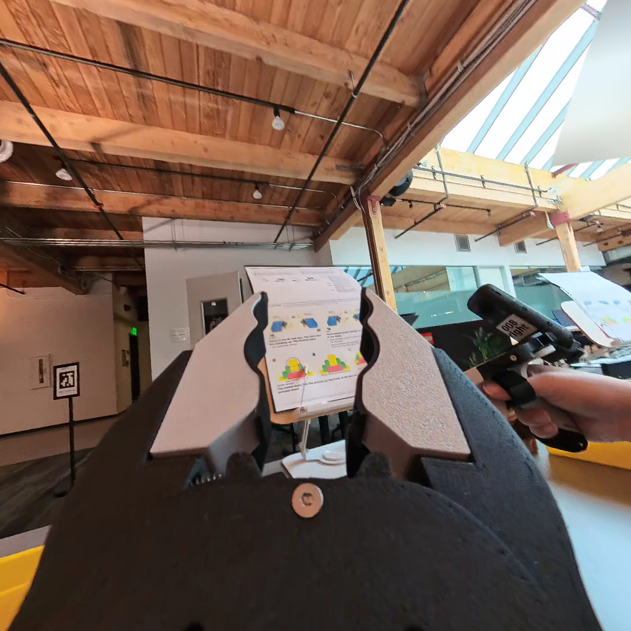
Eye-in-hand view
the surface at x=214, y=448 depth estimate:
6.3 cm.
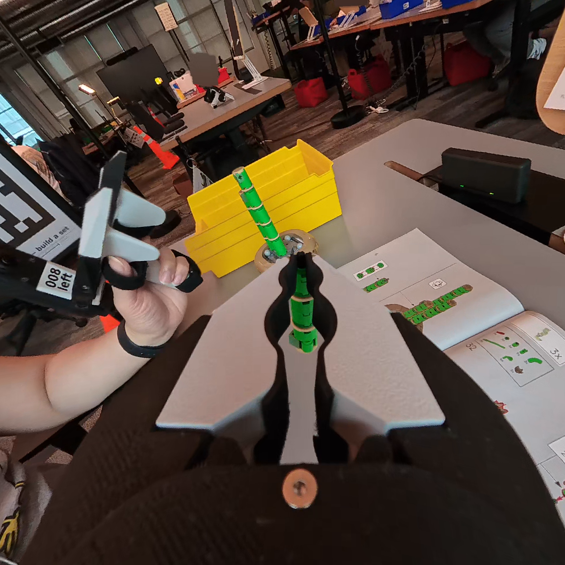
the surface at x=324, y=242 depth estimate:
51.2 cm.
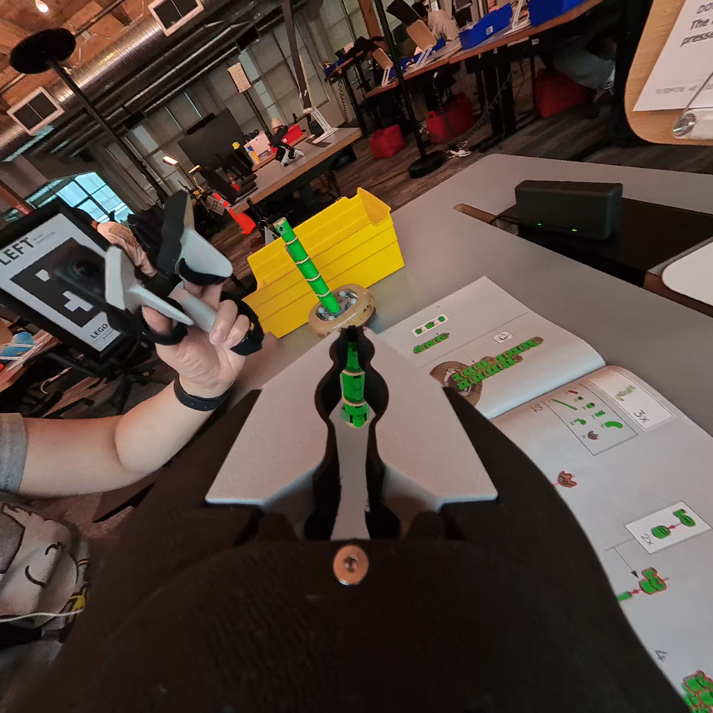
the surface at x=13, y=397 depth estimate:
196.2 cm.
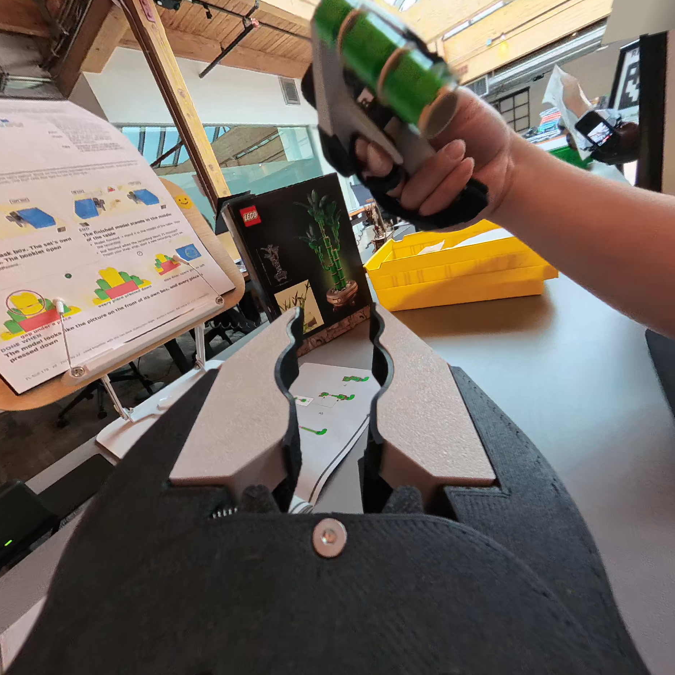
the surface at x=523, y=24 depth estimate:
474.0 cm.
